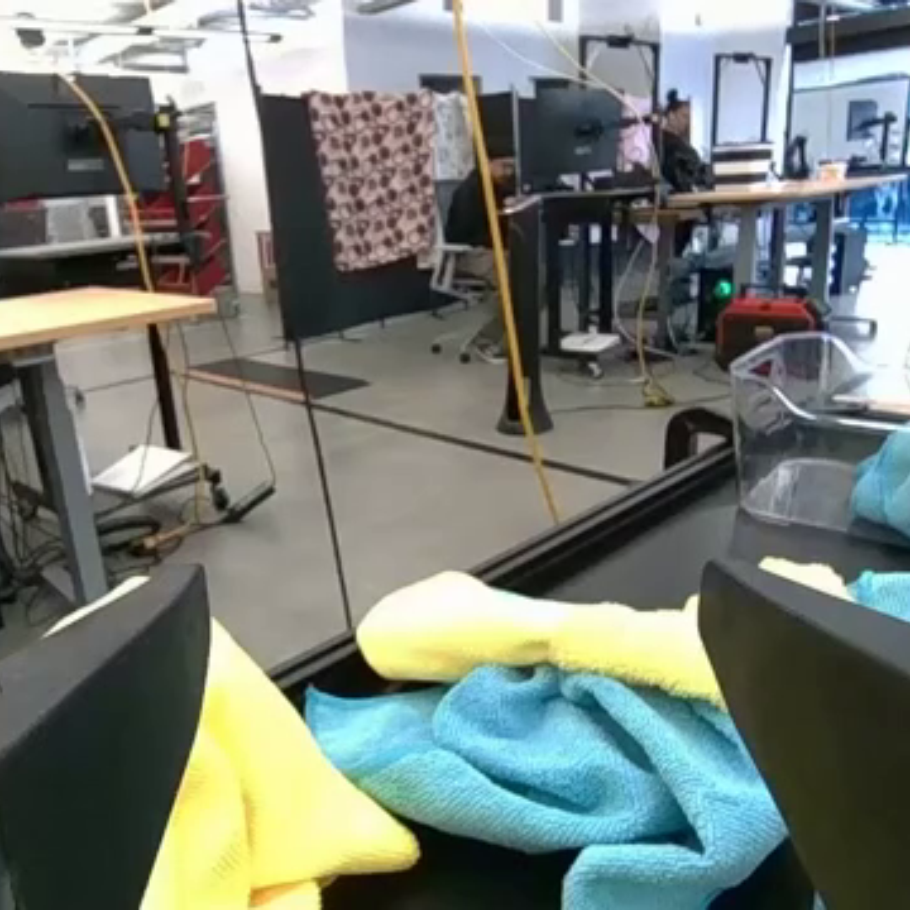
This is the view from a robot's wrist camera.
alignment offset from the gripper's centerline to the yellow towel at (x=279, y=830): 45 mm left, then 162 mm down.
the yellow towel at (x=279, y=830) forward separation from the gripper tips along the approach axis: 127 mm.
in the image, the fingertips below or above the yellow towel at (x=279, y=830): Above.
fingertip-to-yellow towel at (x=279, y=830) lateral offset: 45 mm left.
